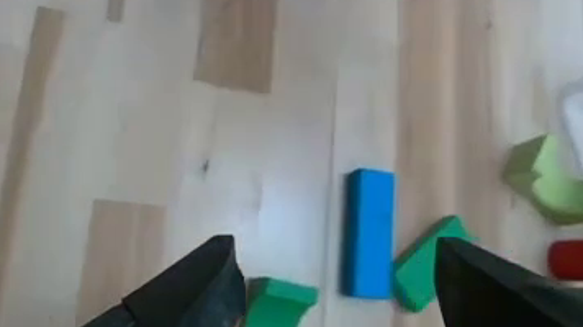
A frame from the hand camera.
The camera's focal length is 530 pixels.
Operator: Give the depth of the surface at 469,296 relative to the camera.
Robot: Close to 9 centimetres.
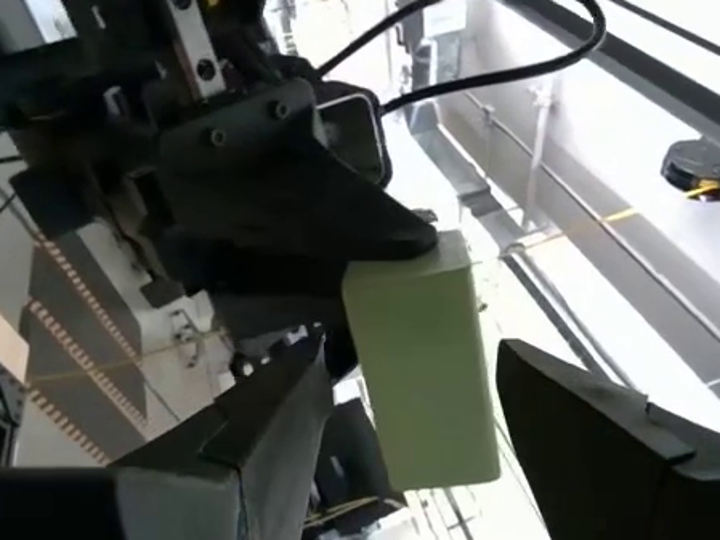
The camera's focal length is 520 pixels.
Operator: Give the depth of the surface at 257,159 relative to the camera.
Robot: Close to 16 centimetres.
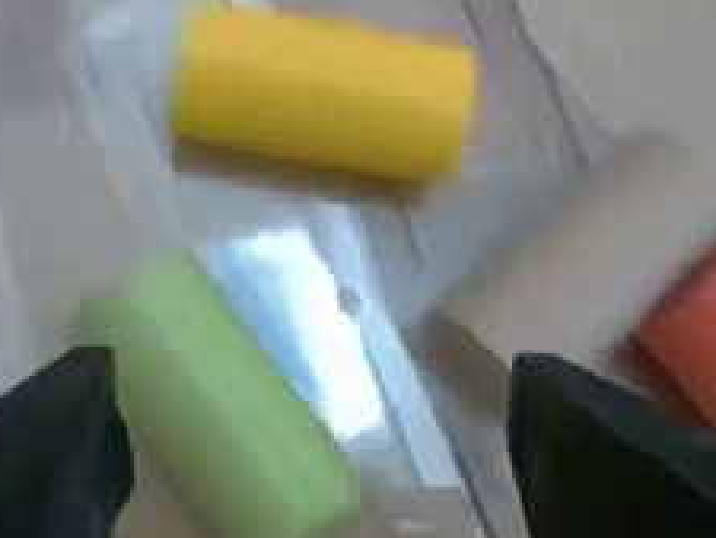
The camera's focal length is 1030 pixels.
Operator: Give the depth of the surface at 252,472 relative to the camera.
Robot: Close to 20 centimetres.
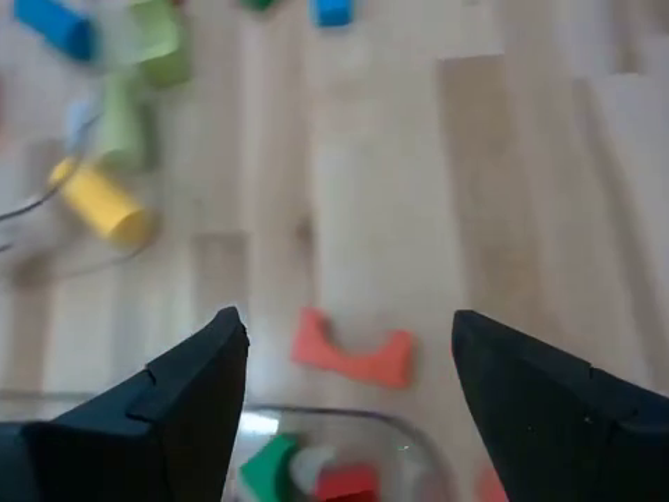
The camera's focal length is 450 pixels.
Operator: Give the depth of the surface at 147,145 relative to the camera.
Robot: Close to 31 centimetres.
